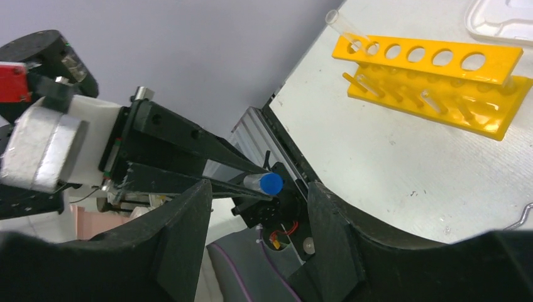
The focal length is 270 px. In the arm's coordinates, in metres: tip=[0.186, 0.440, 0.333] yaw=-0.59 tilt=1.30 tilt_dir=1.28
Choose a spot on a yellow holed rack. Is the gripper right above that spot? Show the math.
Yellow holed rack: pixel (465, 99)
Going straight down, the gripper lands at: (437, 213)
Gap right in the picture: about 0.062 m
Gap up in the picture: about 0.144 m
Picture right, in the arm's axes = (cos(yaw), sin(yaw)) = (cos(-0.59), sin(-0.59)) = (0.831, -0.556)
Picture up, in the arm's axes = (-sin(yaw), cos(yaw)) = (0.556, 0.831)
Move = gap right * picture right + gap up * picture up = 0.062 * (0.831, -0.556) + 0.144 * (0.556, 0.831) = (0.132, 0.085) m
New position = tip + move = (0.186, 0.440) + (0.132, 0.085) = (0.318, 0.525) m
Length of the move = sqrt(0.132^2 + 0.085^2) = 0.157 m
Lined up (within 0.02 m)? 0.157 >= 0.02, so no
